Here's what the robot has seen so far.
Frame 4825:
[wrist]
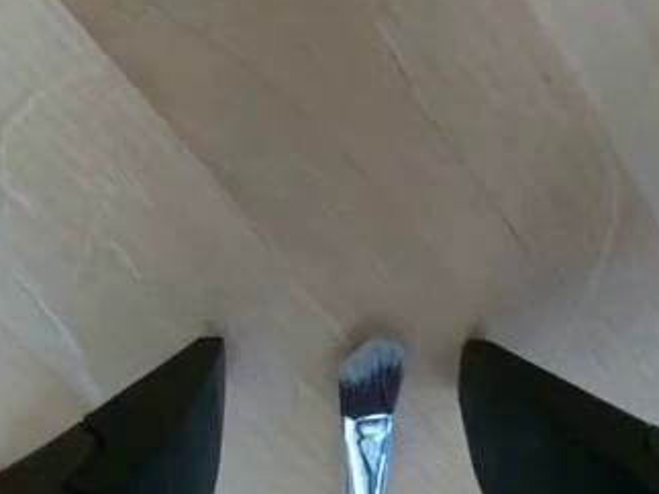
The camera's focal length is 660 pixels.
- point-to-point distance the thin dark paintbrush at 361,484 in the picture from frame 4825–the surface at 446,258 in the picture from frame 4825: 46 mm
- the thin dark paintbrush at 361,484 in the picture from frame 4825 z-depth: 118 mm
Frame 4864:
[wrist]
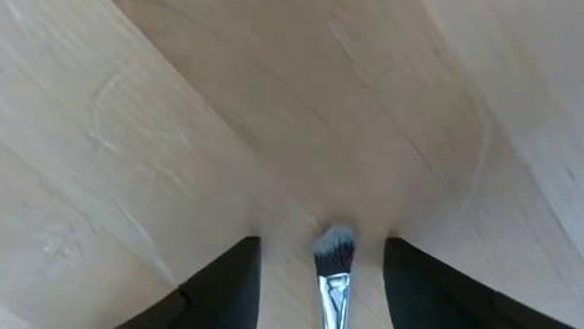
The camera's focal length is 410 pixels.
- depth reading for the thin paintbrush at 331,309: 113 mm
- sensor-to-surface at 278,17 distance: 84 mm
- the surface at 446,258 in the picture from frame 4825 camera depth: 100 mm
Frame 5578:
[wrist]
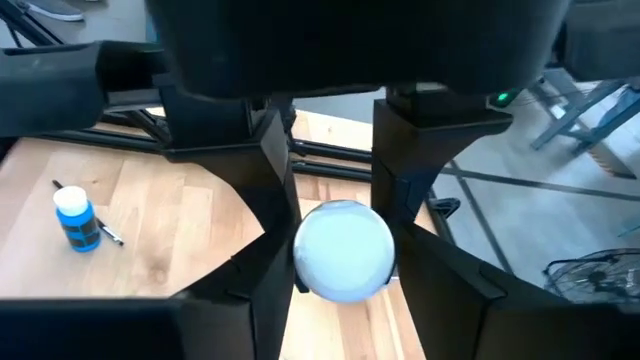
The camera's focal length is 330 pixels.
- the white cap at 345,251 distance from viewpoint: 87 mm
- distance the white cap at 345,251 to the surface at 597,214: 3338 mm
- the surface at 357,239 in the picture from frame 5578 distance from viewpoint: 87 mm
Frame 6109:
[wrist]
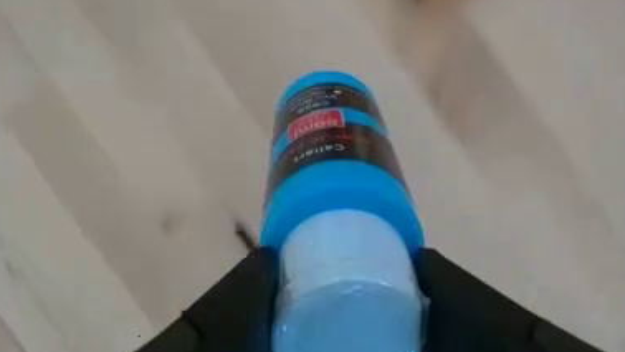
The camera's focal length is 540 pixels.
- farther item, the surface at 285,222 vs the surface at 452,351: the surface at 285,222
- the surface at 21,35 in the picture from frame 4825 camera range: 86 mm
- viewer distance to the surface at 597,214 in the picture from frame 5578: 2565 mm
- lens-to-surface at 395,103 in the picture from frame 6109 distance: 332 mm
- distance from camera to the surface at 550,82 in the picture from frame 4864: 87 mm
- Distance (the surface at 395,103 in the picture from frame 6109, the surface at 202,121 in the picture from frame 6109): 123 mm
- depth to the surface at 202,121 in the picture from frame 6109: 345 mm
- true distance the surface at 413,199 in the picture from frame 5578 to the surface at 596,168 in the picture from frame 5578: 3970 mm
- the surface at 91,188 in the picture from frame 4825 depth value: 95 mm
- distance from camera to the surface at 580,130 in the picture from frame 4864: 91 mm
